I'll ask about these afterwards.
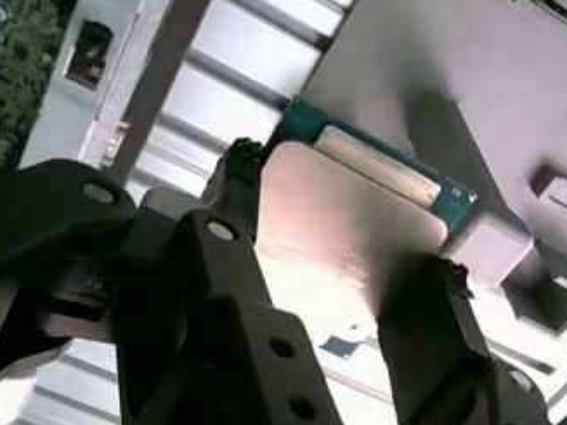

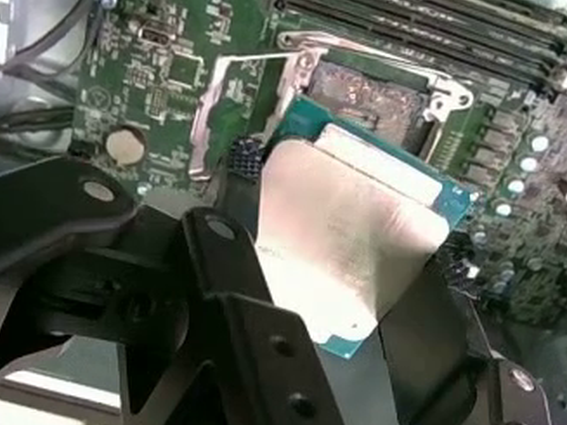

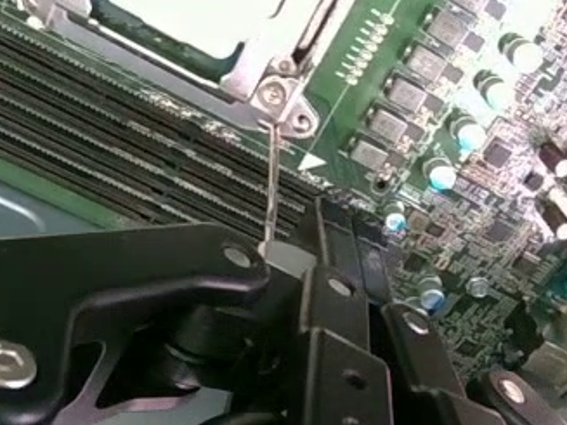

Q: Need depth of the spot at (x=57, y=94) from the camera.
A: approximately 20.7cm
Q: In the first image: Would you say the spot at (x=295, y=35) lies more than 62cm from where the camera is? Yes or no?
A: no
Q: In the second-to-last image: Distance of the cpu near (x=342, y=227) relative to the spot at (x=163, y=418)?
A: approximately 6.7cm
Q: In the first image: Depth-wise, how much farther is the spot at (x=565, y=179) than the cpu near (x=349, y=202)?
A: approximately 24.9cm
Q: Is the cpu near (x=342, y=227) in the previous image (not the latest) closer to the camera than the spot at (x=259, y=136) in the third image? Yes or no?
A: yes
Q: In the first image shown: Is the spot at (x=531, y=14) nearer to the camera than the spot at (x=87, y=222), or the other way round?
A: the spot at (x=87, y=222)
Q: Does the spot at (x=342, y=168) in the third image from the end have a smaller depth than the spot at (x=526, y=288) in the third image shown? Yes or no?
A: yes
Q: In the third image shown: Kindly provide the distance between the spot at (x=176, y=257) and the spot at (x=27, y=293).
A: approximately 2.6cm
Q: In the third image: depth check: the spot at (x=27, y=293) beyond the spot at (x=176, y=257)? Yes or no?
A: no
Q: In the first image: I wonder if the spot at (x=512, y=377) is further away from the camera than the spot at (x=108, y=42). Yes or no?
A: no
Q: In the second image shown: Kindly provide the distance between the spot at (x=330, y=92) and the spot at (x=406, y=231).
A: approximately 21.7cm
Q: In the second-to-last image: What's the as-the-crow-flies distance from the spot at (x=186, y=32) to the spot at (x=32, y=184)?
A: approximately 26.3cm
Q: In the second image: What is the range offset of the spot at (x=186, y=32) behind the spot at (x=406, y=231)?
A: approximately 20.1cm
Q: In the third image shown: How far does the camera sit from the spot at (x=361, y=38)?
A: approximately 20.1cm
